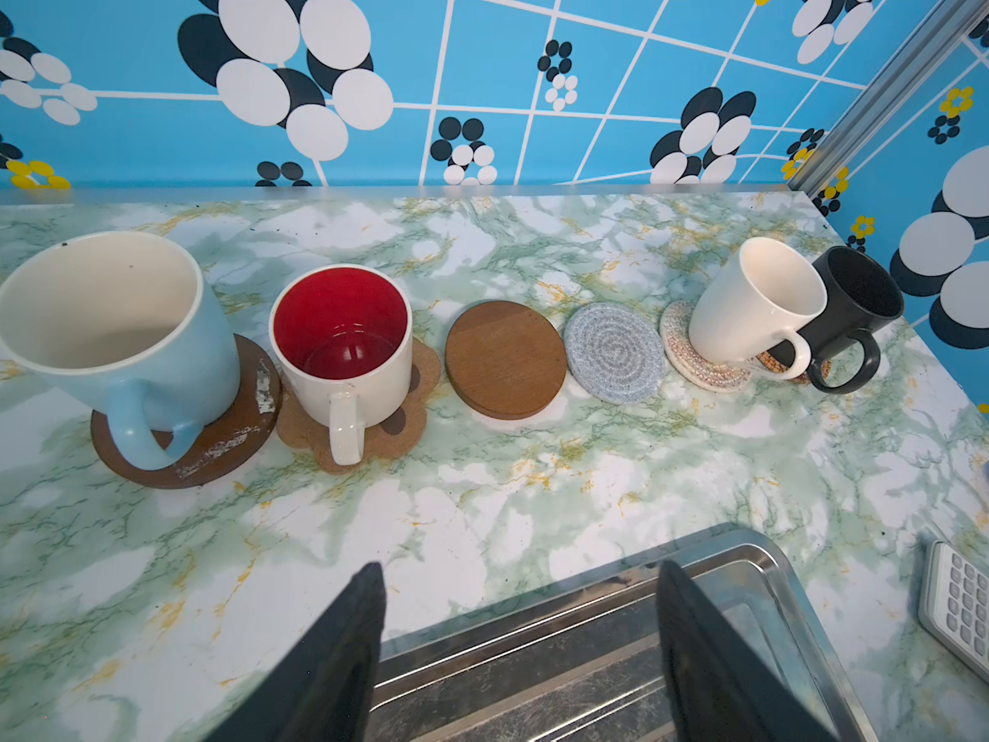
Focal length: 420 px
(1) How far must the arm move sideways so the gripper is aligned with the black mug at (832, 331)?
Solution: right 0.304m
(2) Should you shift left or right to be lined up with the blue mug at (107, 315)?
Solution: left
(3) Still short of the black mug at (832, 331) after the jaws advance 0.2m straight ahead?
Solution: yes
(4) Determine the axial distance between the fingertips and the brown disc at (502, 353).
Solution: about 0.269m
(5) How far left or right should I steer the arm to line up with the red-lined mug at (342, 320)?
Solution: left 0.132m
(6) Sideways adjustment for the brown disc at (502, 353)?
Solution: left 0.008m
